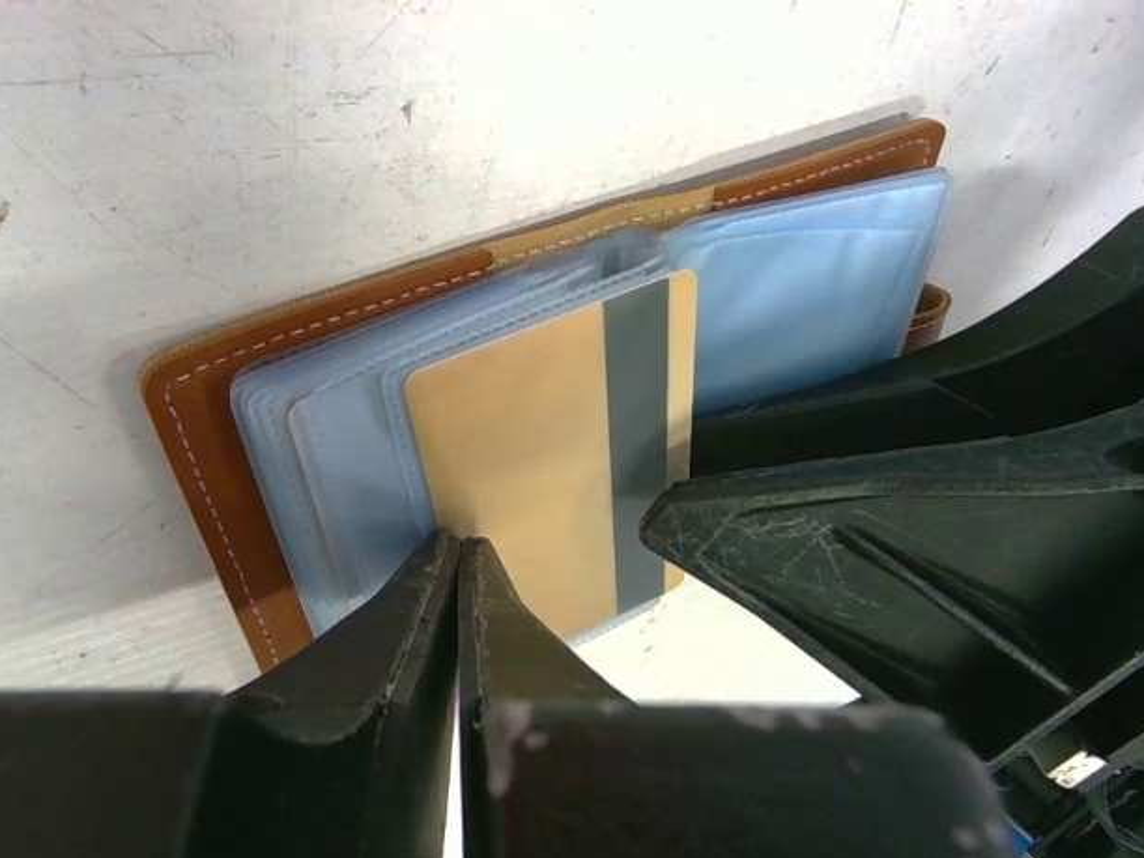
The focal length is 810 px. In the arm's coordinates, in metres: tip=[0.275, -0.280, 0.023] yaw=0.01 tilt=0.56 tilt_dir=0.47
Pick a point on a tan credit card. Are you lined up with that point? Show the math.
Tan credit card: at (552, 415)
Spot straight below the gripper: (422, 504)
Error right in the image ≈ 0.020 m
Error up in the image ≈ 0.023 m
Image right, in the arm's axes = (cos(yaw), sin(yaw)) = (cos(0.01), sin(0.01)) = (1.000, 0.010)
Image up, in the arm's axes = (-sin(yaw), cos(yaw)) = (-0.010, 1.000)
Move = error right × image right + error up × image up = 0.020 × (1.000, 0.010) + 0.023 × (-0.010, 1.000) = (0.020, 0.023) m
Goal = tip + move = (0.275, -0.280) + (0.020, 0.023) = (0.295, -0.257) m
Length of the move = √(0.020² + 0.023²) = 0.030 m
Lined up (within 0.02 m)? 0.030 ≥ 0.02, so no
